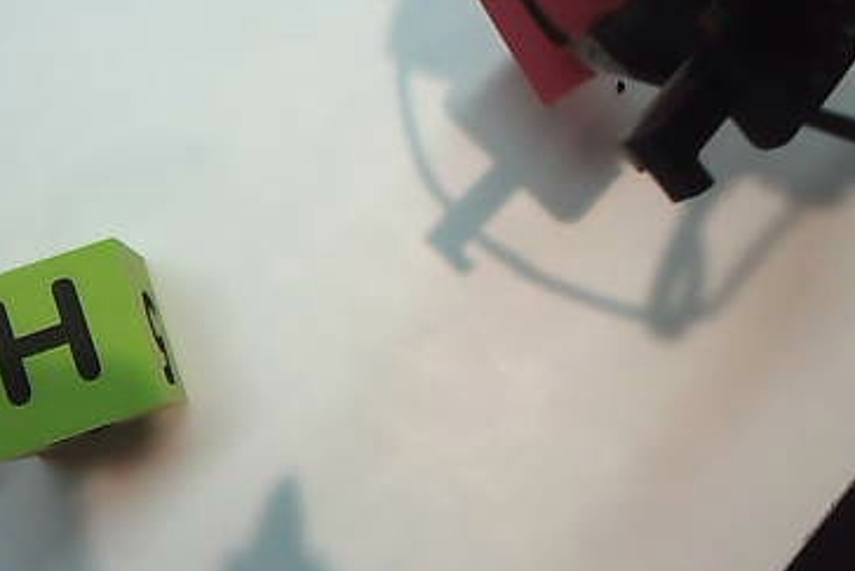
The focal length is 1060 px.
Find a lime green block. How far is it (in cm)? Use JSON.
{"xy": [62, 344], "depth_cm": 30.9}
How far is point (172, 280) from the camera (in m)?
0.36
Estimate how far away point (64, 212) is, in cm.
36.5
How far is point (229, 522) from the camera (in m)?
0.35
